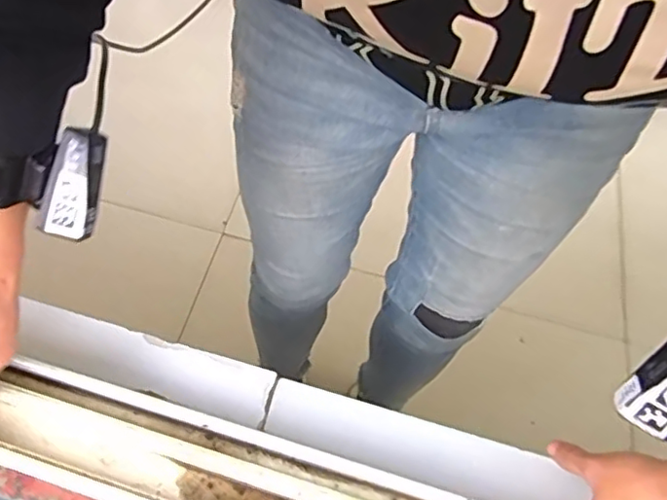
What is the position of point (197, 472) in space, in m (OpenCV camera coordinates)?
(-0.108, 0.172, 0.463)

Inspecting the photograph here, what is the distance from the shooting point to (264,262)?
2.132 ft

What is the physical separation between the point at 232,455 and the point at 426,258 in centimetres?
27.3

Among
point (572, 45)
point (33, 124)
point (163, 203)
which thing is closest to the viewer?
point (572, 45)

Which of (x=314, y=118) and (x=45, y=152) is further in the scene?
(x=314, y=118)

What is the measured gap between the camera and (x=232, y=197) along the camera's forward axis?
1292mm

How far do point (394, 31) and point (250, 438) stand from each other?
1.162ft

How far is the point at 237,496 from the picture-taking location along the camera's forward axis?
1.504 ft

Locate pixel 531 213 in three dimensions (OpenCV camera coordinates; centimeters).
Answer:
(15.4, -3.0, 53.2)

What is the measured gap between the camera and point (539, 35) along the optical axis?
23.6 cm

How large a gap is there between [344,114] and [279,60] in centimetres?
6.4

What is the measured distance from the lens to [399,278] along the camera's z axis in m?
0.683

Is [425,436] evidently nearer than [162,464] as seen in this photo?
No

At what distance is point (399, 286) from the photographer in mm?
689

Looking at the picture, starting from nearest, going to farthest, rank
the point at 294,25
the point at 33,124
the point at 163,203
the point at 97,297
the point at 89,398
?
the point at 33,124 < the point at 294,25 < the point at 89,398 < the point at 97,297 < the point at 163,203

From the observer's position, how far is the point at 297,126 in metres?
0.486

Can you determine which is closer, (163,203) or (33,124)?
(33,124)

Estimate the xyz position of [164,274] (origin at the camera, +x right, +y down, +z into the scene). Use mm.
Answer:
(-338, 48, 1161)

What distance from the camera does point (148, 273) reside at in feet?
3.763

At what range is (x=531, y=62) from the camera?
0.246 metres

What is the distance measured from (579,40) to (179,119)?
1.076 metres

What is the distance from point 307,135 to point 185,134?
0.812m

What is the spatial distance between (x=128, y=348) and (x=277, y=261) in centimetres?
18.1
